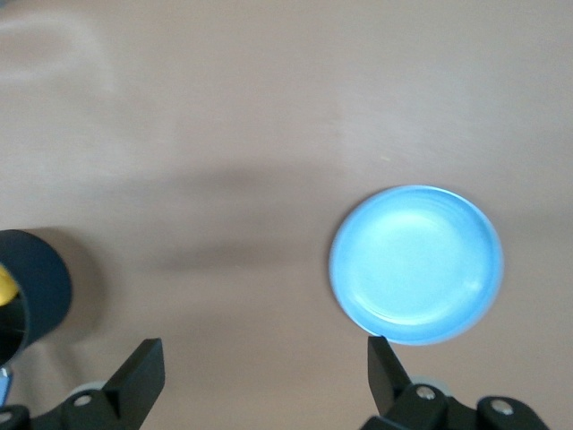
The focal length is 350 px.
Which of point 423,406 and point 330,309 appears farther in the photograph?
point 330,309

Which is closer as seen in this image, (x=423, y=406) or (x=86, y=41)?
(x=423, y=406)

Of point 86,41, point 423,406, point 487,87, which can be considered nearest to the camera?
point 423,406

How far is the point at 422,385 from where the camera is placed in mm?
106

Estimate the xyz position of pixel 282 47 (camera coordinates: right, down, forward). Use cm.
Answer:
(-0.7, -19.6, 40.2)

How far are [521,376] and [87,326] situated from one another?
1.943 feet

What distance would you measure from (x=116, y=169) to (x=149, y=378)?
0.38 m

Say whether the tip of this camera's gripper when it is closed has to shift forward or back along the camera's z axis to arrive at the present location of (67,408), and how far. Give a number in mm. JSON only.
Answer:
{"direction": "back", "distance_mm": 65}

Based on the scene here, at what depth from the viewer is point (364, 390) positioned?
46.6cm

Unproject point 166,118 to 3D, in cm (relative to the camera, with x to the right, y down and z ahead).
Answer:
(-15.1, -12.1, 42.9)

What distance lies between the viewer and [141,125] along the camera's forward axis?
433 mm

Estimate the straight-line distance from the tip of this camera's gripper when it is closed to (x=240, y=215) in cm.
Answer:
28.9

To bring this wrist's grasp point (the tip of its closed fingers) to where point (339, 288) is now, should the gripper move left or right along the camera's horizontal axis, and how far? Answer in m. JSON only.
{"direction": "right", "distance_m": 0.074}

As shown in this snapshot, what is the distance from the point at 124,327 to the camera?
0.48 m

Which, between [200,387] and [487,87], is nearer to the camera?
[487,87]

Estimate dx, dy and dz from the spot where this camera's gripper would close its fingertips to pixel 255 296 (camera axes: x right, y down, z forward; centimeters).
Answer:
(-3.3, 4.6, 29.5)

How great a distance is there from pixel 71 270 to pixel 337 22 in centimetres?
47.2

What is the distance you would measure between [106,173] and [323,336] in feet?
1.17

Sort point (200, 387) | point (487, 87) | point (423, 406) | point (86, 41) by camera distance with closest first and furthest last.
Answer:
point (423, 406)
point (487, 87)
point (86, 41)
point (200, 387)

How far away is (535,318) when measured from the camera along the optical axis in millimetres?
428

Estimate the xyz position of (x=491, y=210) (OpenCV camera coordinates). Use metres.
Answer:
(0.243, -0.007, 0.411)

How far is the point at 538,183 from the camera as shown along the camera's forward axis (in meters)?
0.40

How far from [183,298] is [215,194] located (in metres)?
0.15

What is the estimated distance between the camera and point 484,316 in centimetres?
43.4

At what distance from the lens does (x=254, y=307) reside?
0.46m

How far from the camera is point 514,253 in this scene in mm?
417

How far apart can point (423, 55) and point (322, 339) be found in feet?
1.21
